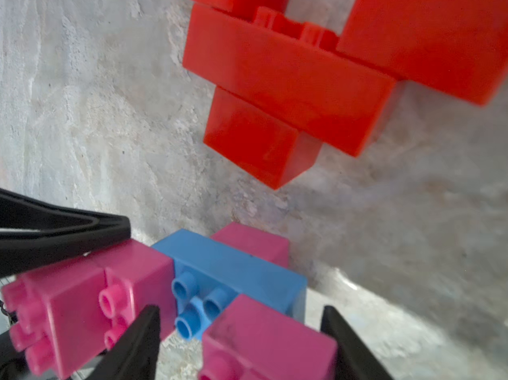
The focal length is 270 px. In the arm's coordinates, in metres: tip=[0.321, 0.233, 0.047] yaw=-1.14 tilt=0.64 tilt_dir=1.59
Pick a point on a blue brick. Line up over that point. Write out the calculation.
Blue brick: at (216, 272)
Where the gripper would land: (290, 271)
Offset right in the picture ≈ -0.012 m
Offset up in the picture ≈ 0.015 m
Picture right, in the arm's axes = (cos(yaw), sin(yaw)) = (cos(-1.14), sin(-1.14)) = (0.418, -0.909)
Picture up, in the arm's axes = (-sin(yaw), cos(yaw)) = (0.909, 0.418)
Move = offset right × picture right + offset up × picture up = -0.012 × (0.418, -0.909) + 0.015 × (0.909, 0.418) = (0.009, 0.017) m
New position = tip + move = (0.321, 0.233) + (0.009, 0.017) = (0.330, 0.250) m
Length of the move = √(0.009² + 0.017²) = 0.019 m
Lined up already (within 0.02 m)? 0.019 < 0.02, so yes
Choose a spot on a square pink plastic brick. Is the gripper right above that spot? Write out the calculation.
Square pink plastic brick: at (138, 270)
Where the gripper would land: (290, 271)
Offset right in the picture ≈ -0.037 m
Offset up in the picture ≈ 0.014 m
Picture right, in the arm's axes = (cos(yaw), sin(yaw)) = (cos(-1.14), sin(-1.14)) = (0.418, -0.909)
Picture up, in the arm's axes = (-sin(yaw), cos(yaw)) = (0.909, 0.418)
Move = offset right × picture right + offset up × picture up = -0.037 × (0.418, -0.909) + 0.014 × (0.909, 0.418) = (-0.003, 0.039) m
New position = tip + move = (0.321, 0.233) + (-0.003, 0.039) = (0.318, 0.272) m
Length of the move = √((-0.003)² + 0.039²) = 0.039 m
Lined up (within 0.02 m)? 0.039 ≥ 0.02, so no
